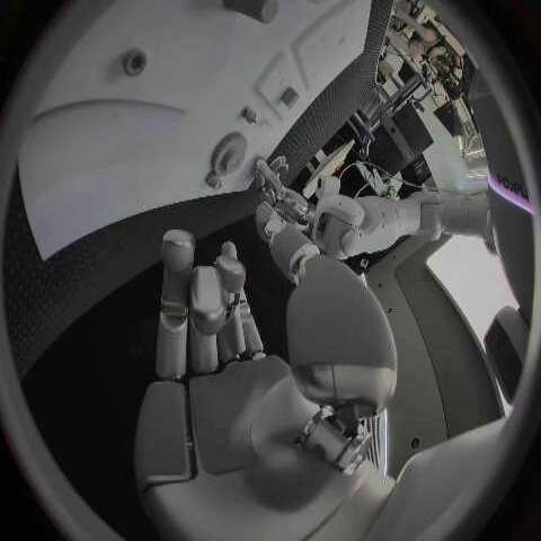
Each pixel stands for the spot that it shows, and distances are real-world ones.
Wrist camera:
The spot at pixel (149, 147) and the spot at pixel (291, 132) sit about 307 millimeters from each other.
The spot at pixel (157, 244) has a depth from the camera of 220 millimeters.
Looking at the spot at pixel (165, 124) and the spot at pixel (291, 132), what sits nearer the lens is the spot at pixel (165, 124).
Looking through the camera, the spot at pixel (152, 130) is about 86 millimeters away.
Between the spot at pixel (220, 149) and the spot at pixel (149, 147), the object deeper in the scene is the spot at pixel (220, 149).
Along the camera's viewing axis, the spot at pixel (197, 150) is 150 millimeters out.
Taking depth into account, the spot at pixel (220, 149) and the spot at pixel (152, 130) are 96 millimeters apart.
